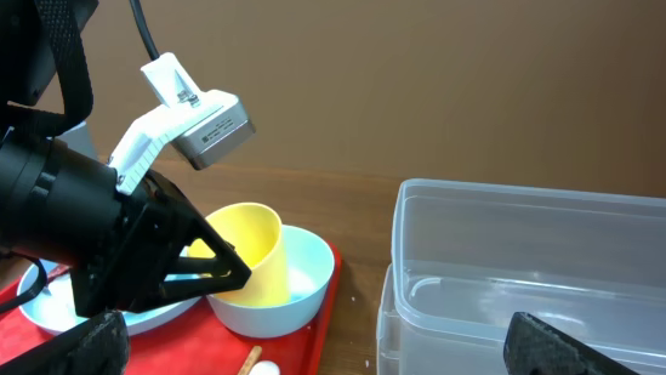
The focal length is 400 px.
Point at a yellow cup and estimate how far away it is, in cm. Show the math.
Pixel: (245, 222)
Opposite edges: (242, 203), (254, 306)
Size in the image = sqrt((254 - 242)**2 + (306 - 203)**2) = 104 px
Real size ~ 8.8 cm
Depth = focal length * real size / size in the image = 400 * 8.8 / 104 = 33.8 cm
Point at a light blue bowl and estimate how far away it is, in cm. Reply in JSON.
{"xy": [262, 322], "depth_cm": 31.0}
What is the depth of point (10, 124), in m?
0.180
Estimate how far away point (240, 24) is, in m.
0.574
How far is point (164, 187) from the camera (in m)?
0.222
